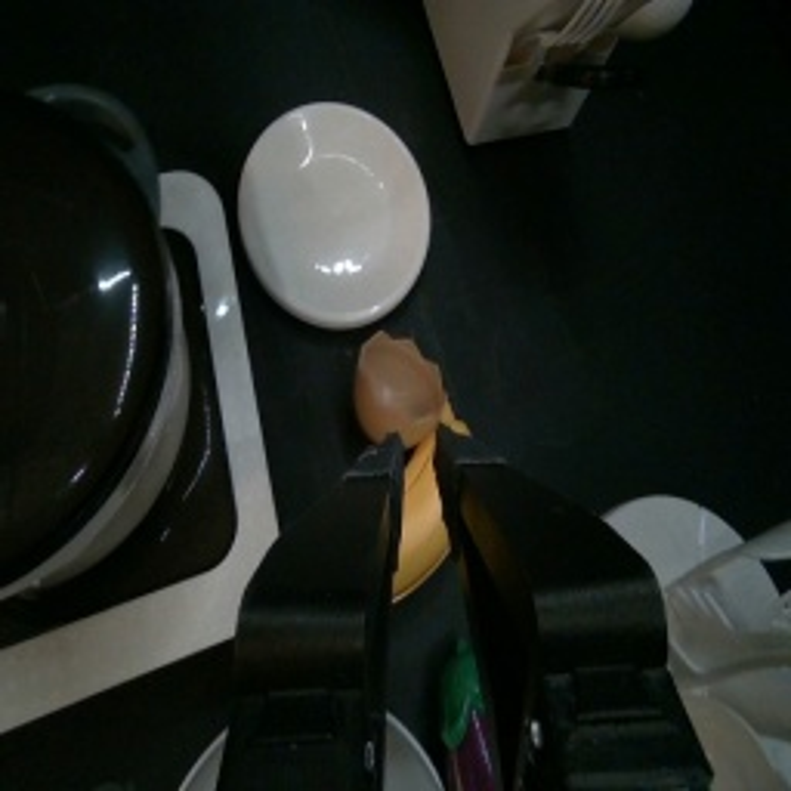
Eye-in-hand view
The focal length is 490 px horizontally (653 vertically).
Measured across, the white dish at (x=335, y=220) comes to 9.7 cm.
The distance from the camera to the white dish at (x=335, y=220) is 25.4 cm.
